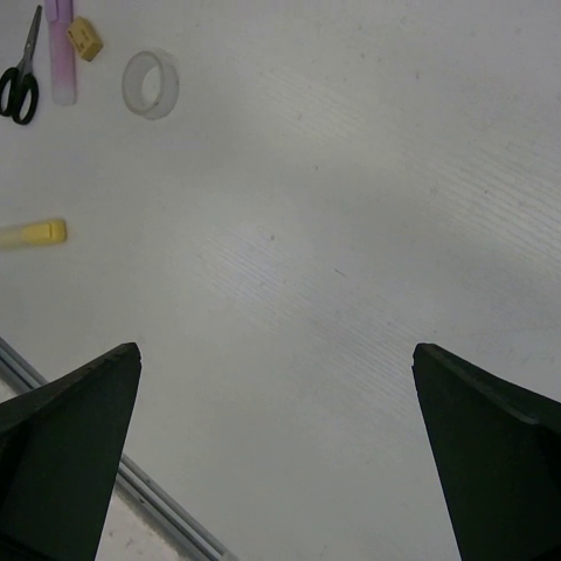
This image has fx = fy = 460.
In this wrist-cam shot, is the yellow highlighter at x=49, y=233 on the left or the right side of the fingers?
left
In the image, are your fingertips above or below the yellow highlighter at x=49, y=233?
below
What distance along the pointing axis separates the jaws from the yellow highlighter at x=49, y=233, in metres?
0.265 metres
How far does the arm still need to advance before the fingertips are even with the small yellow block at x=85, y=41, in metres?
0.367 metres
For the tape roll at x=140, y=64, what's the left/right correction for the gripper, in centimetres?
11.8 centimetres to the left
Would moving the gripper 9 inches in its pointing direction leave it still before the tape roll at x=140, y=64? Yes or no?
yes
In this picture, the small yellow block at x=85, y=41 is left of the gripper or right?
left
